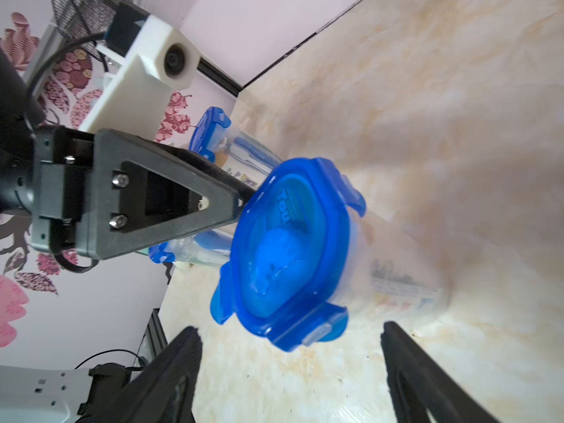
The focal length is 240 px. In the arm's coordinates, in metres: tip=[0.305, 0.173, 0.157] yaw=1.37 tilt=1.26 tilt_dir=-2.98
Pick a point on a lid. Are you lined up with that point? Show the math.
Lid: at (281, 274)
Going straight down, the gripper lands at: (305, 341)
Gap right in the picture ≈ -0.005 m
Gap up in the picture ≈ 0.026 m
Picture right, in the arm's axes = (cos(yaw), sin(yaw)) = (cos(1.37), sin(1.37)) = (0.199, 0.980)
Picture up, in the arm's axes = (-sin(yaw), cos(yaw)) = (-0.980, 0.199)
Move = gap right × picture right + gap up × picture up = -0.005 × (0.199, 0.980) + 0.026 × (-0.980, 0.199) = (-0.026, 0.000) m
New position = tip + move = (0.305, 0.173) + (-0.026, 0.000) = (0.279, 0.173) m
Length of the move = √((-0.026)² + 0.000²) = 0.026 m
Lined up (within 0.02 m)? 0.026 ≥ 0.02, so no
